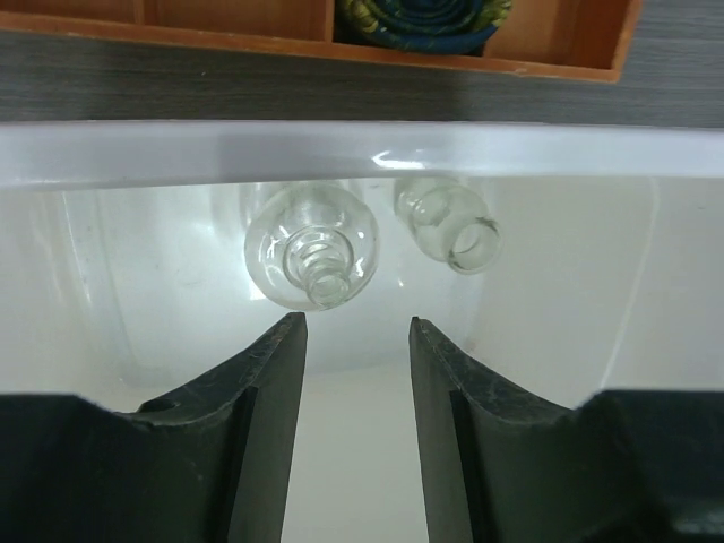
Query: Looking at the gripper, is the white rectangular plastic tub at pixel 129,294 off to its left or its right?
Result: Left.
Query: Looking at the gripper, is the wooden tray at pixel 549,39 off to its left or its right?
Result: Right.
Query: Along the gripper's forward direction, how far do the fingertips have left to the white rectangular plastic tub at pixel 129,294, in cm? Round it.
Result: Around 9 cm.
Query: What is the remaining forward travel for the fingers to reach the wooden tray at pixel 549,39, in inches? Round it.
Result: Around 8 in.
